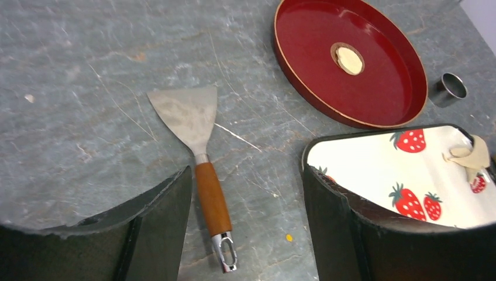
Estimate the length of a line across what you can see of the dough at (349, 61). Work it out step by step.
Real size ≈ 5.7 cm
Opposite edges: (337, 49), (360, 72)
Apparent size = √((360 − 337)² + (72 − 49)²) = 33 px
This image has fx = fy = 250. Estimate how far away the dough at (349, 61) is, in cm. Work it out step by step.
Depth = focal length × real size ÷ apparent size = 250 × 5.7 ÷ 33 = 43.2 cm
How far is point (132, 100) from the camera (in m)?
0.30
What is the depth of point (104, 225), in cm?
6.8
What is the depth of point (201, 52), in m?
0.36
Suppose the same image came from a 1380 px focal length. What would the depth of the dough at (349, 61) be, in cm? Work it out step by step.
Depth = focal length × real size ÷ apparent size = 1380 × 5.7 ÷ 33 = 238.4 cm
